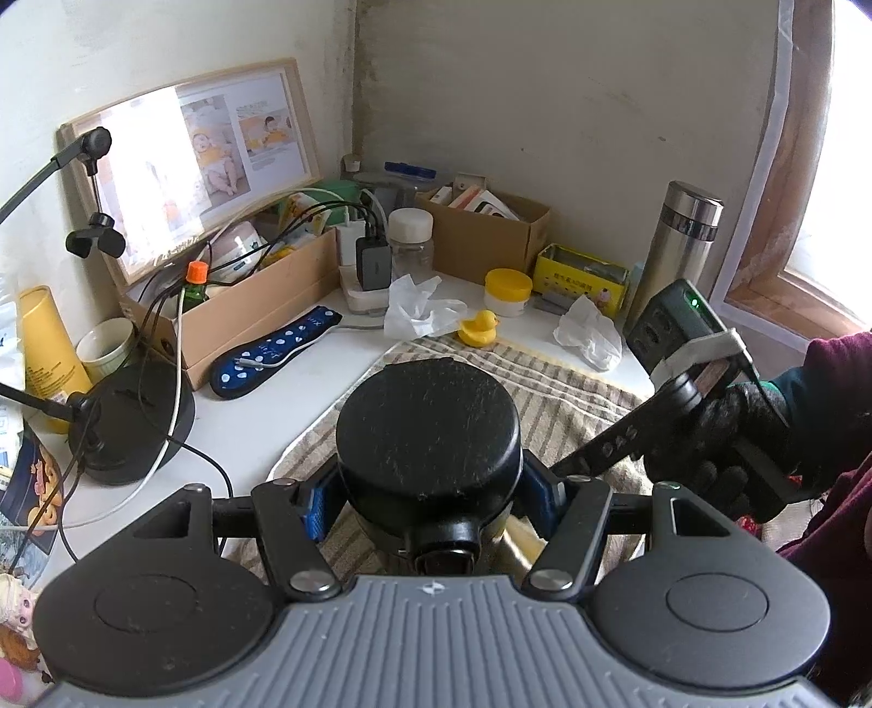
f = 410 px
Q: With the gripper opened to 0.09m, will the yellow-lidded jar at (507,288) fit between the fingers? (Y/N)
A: Y
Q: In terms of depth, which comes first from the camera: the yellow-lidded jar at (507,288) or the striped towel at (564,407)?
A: The striped towel is nearer.
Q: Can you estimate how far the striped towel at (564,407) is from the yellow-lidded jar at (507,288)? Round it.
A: Estimated: 20cm.
